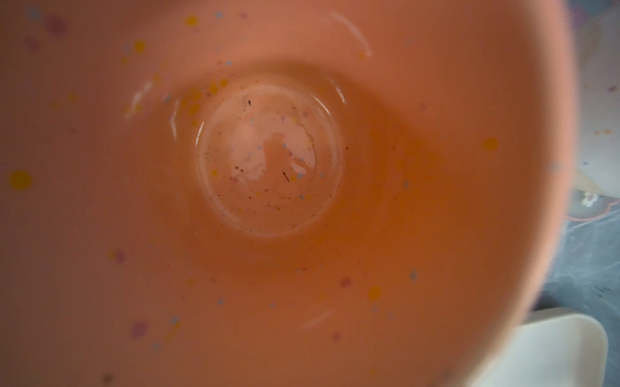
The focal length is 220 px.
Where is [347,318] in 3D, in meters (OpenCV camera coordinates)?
(0.014, 0.036, 0.065)

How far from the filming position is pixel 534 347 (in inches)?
6.24

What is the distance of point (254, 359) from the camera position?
6.3 centimetres

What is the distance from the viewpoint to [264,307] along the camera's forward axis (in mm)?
76

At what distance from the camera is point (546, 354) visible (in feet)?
0.527

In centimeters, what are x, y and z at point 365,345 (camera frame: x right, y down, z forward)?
(1.7, 3.8, 5.7)

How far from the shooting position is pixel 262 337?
6.6cm

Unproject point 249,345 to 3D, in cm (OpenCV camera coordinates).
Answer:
(-1.6, 4.3, 6.5)

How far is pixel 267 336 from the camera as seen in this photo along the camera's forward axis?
0.067 m

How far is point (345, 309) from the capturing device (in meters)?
0.067

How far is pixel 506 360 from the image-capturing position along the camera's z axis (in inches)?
6.23

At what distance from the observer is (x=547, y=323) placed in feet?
0.510
